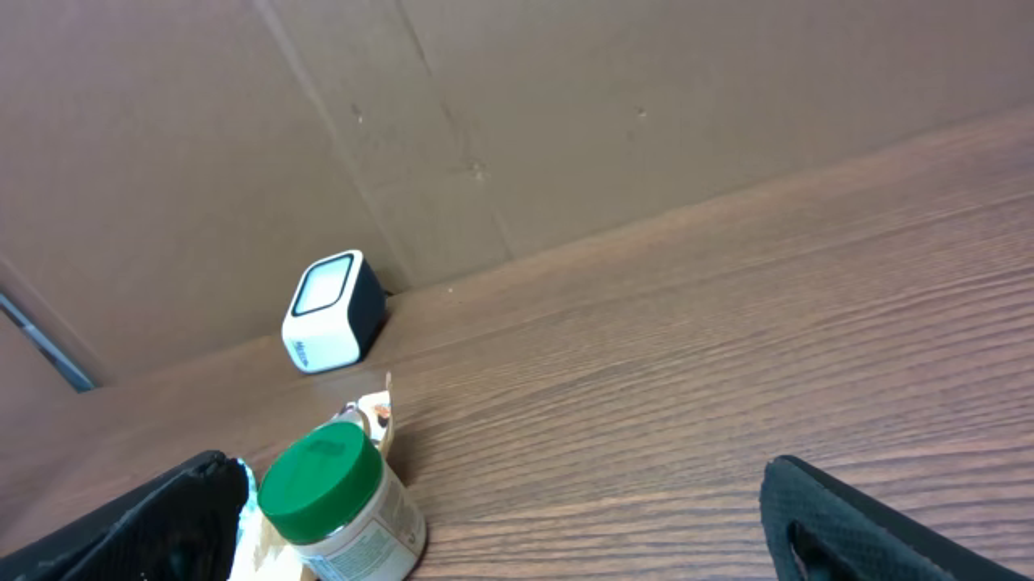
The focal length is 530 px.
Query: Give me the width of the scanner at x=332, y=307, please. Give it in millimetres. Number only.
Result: 126
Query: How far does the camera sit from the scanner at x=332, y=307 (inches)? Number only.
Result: 22.4
